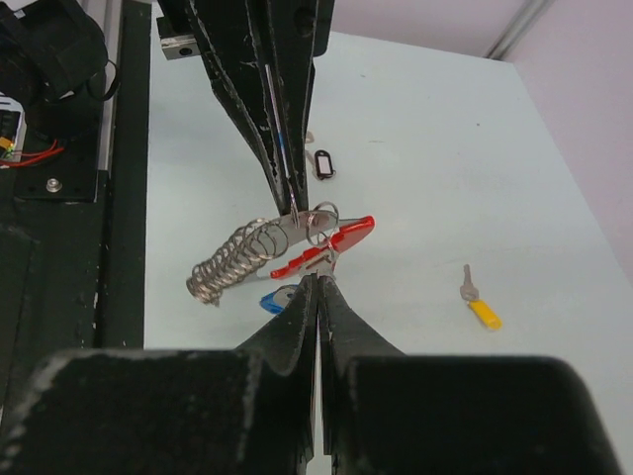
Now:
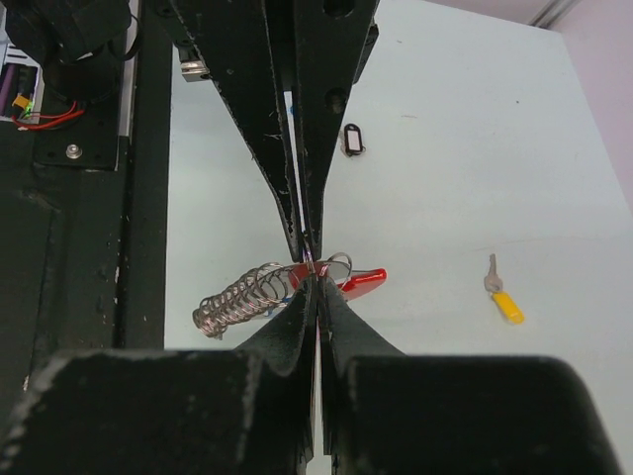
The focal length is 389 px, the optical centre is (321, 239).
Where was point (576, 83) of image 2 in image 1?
[531, 106]
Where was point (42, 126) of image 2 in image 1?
[23, 163]
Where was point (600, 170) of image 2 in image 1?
[563, 182]
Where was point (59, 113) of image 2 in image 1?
[40, 151]
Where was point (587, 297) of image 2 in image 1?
[563, 301]
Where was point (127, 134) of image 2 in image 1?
[106, 168]
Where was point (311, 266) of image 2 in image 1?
moved
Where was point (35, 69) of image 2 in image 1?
[17, 114]
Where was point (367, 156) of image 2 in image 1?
[338, 178]
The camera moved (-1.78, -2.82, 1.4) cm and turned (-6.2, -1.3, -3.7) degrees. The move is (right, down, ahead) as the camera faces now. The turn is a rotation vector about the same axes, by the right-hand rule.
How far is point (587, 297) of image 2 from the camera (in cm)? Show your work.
Same point in image 1: (563, 301)
Lens distortion: small
With the camera's turn undone = (563, 301) rotated by (6.2, 1.3, 3.7) degrees = (569, 275)
Disparity in y = 275 - 297 = -22 px
Pixels from centre = 275 - 239 = 36 px
Depth = (focal length * move down - pixels from centre * move ahead) / disparity = (389 * (-2.82) - 36 * 1.4) / (-22) = (-1096.98 - 50.4) / (-22) = -1147.38 / (-22) = 52.2 cm
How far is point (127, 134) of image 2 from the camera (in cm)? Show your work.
Same point in image 1: (106, 168)
Lens distortion: small
With the camera's turn undone = (106, 168) rotated by (6.2, 1.3, 3.7) degrees = (118, 111)
Disparity in y = 111 - 134 = -23 px
Pixels from centre = 111 - 239 = -128 px
Depth = (focal length * move down - pixels from centre * move ahead) / disparity = (389 * (-2.82) - (-128) * 1.4) / (-23) = (-1096.98 - (-179.2)) / (-23) = -917.78 / (-23) = 39.9 cm
